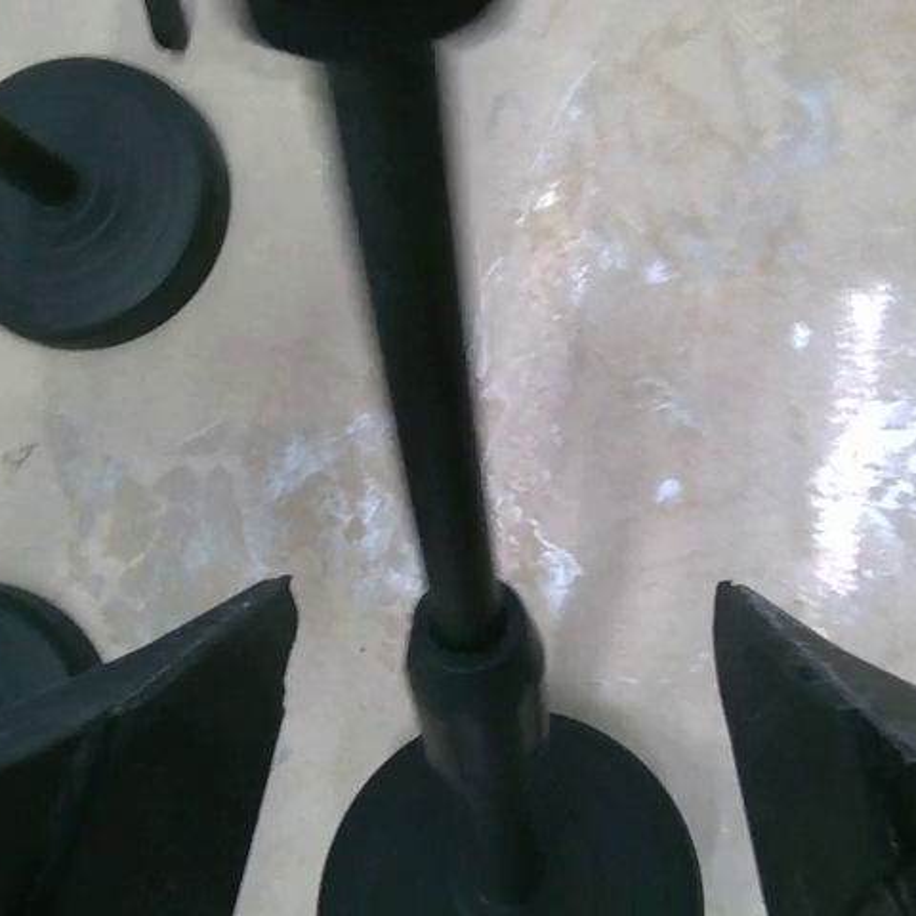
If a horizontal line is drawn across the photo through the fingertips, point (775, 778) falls below it.
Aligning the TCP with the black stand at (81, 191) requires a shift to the left.
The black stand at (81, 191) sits 29.2 cm from the camera.
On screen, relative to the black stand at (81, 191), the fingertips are lower.
